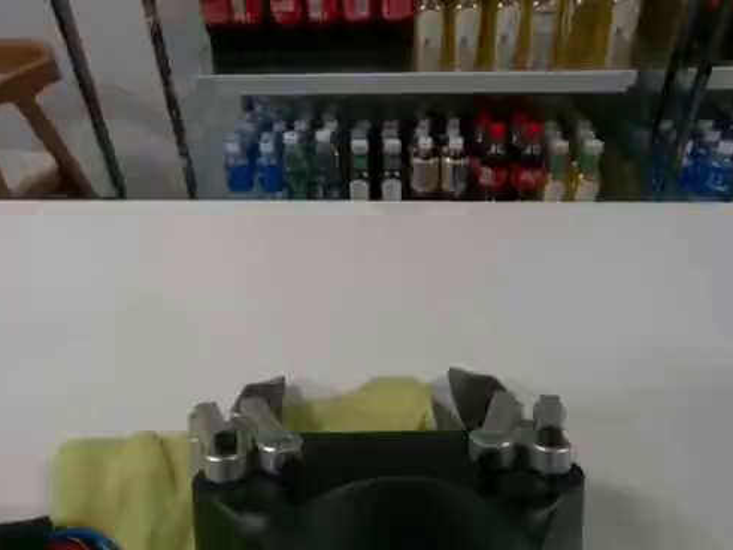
Not the pixel distance, the real one: how far is the spot at pixel column 299, row 362 from the spot at pixel column 688, row 416? (in cm)
~17.2 cm
Please give distance of the spot at pixel column 115, row 56 from the spot at pixel column 732, row 93. (in cm)
~174.8 cm
Compare the depth of the spot at pixel column 433, row 410 and the spot at pixel column 732, row 93; which is closer to the camera?
the spot at pixel column 433, row 410
Report the point-to-point distance between the spot at pixel column 60, row 510 and the spot at pixel column 220, row 181. (in cm)
~108.6 cm
